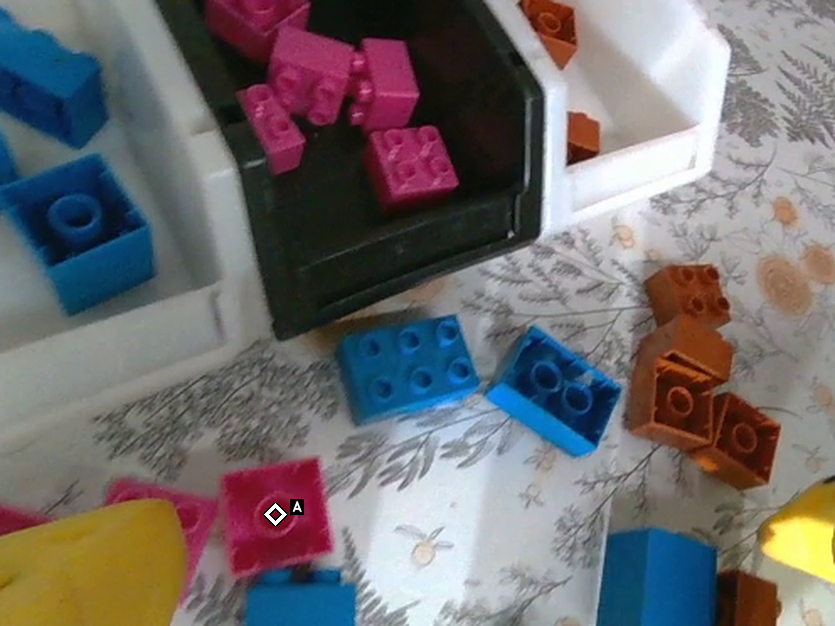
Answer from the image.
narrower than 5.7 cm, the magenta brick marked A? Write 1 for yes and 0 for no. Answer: 1
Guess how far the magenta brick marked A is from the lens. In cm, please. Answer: 21.0
